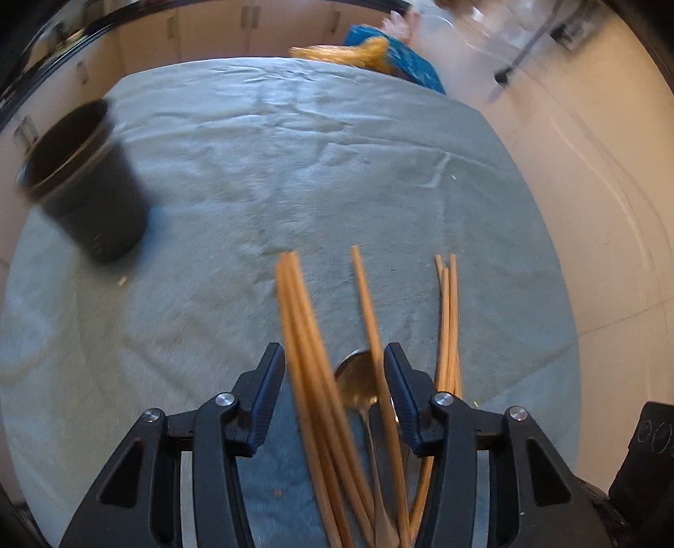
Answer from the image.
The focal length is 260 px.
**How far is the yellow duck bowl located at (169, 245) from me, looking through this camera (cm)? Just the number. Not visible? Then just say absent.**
absent

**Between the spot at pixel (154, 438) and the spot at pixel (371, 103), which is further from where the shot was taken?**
spot at pixel (371, 103)

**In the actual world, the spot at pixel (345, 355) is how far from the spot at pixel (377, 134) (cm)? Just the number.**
23.3

